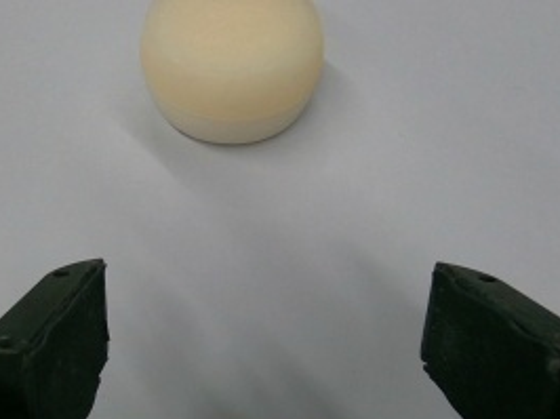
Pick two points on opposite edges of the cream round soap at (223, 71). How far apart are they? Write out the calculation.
Actual size ≈ 6.2 cm
Endpoints: (144, 71), (321, 71)
Apparent size = 321 - 144 = 177 px
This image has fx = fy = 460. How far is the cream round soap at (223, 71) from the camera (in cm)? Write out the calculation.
Distance = focal length * actual size / apparent size = 460 * 6.2 / 177 = 16.1 cm
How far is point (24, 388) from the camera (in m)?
0.063
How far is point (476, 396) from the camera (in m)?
0.080
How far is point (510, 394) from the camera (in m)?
0.072
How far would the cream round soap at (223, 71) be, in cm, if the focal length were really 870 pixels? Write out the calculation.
Distance = focal length * actual size / apparent size = 870 * 6.2 / 177 = 30.5 cm
